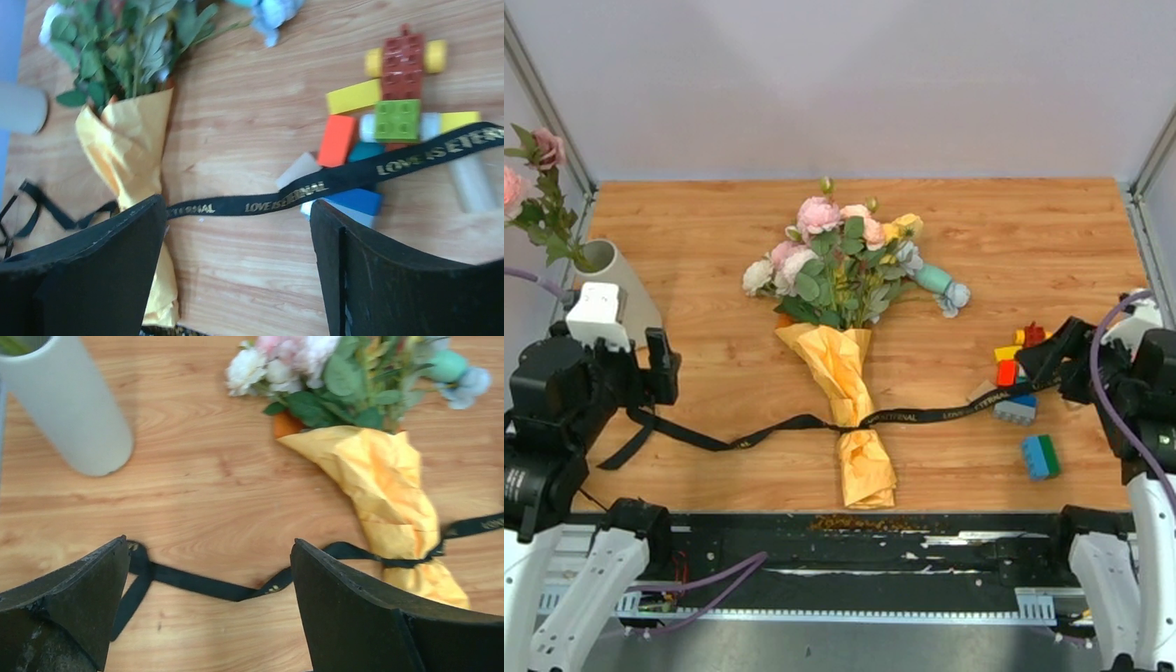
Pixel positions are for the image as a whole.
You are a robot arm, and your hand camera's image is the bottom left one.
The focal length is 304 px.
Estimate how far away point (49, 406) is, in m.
0.28
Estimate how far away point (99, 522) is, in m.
0.41
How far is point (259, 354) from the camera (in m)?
0.43
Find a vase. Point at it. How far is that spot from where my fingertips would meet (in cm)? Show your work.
Where the fingertips would meet: pixel (210, 542), depth ≈ 14.9 cm
Vase: pixel (75, 413), depth ≈ 30.0 cm
Forward = object depth − fingertip depth = 30.0 − 14.9 = 15.1 cm
Right of the fingertips ≈ -13.6 cm
Down from the fingertips ≈ -11.1 cm
Straight-line distance = √(forward² + right² + down²) = √(15.1² + (-13.6)² + (-11.1)²) = 23.2 cm
